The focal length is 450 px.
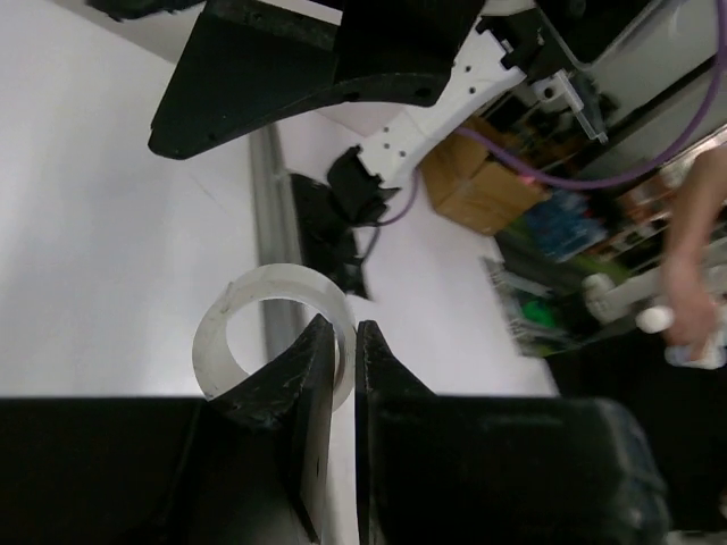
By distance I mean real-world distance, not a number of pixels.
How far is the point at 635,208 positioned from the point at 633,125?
66.7cm

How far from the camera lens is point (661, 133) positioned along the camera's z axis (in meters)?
3.557

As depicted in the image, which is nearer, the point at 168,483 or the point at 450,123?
the point at 168,483

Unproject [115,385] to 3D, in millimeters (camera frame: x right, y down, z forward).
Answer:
(-210, 92, 374)

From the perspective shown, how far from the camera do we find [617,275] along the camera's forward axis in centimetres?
391.1

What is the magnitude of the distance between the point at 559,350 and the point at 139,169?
918 mm

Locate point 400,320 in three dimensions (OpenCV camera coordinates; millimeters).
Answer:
(57, 68, 690)

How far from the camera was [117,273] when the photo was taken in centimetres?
42.7

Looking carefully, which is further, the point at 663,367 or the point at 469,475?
the point at 663,367

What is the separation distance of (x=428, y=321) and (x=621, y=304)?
0.485m

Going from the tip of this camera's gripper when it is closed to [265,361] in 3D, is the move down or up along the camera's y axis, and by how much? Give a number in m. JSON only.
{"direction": "down", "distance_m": 0.077}

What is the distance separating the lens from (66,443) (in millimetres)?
32

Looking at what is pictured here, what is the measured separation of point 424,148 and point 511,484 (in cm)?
51.4

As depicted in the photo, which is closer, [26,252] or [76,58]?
[26,252]

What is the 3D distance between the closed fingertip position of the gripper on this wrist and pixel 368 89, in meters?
0.099

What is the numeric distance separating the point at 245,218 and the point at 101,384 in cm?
28.0

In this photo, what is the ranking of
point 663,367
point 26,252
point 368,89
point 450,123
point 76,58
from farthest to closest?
point 663,367
point 76,58
point 450,123
point 26,252
point 368,89

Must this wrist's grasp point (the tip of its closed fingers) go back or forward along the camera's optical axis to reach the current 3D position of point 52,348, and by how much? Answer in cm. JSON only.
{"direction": "forward", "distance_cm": 20.8}

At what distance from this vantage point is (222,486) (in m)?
0.042

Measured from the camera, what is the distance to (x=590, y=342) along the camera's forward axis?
0.998 m

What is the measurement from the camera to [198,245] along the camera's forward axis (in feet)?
1.667

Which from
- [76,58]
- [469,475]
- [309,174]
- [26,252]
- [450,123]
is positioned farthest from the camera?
[309,174]

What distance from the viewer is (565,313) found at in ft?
3.416

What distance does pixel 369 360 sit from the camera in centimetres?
10.2

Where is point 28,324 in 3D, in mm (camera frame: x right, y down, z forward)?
(-269, 38, 355)

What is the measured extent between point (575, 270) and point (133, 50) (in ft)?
12.726

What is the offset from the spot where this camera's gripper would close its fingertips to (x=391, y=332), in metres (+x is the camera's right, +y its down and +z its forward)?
(0.047, 0.065, 0.510)
